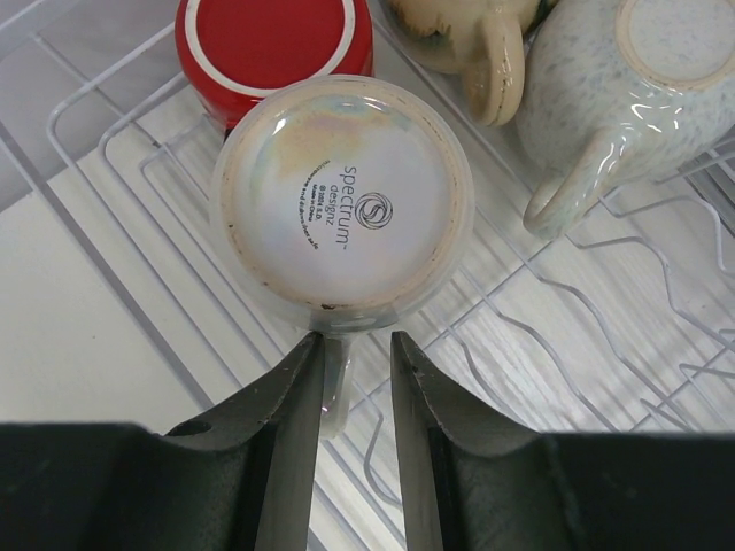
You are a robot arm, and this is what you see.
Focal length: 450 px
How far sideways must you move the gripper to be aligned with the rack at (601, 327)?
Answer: right by 14.9 cm
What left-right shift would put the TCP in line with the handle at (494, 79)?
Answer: right by 6.5 cm
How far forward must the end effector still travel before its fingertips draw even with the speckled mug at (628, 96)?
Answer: 9.5 cm
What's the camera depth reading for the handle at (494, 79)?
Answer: 21.3 cm
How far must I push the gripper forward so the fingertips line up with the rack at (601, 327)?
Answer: 7.5 cm
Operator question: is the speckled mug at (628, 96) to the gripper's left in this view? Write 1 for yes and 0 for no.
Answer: 0
